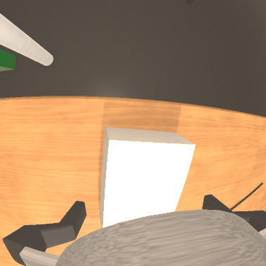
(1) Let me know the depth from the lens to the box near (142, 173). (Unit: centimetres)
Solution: The box near (142, 173) sits about 12.5 cm away.
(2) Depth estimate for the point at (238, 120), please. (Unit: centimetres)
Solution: Roughly 19.7 cm from the viewpoint.
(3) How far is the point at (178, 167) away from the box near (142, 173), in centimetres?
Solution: Looks like 3.5 cm.
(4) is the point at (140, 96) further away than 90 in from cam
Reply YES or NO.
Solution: NO
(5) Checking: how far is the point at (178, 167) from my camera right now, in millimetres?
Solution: That's 133 mm.
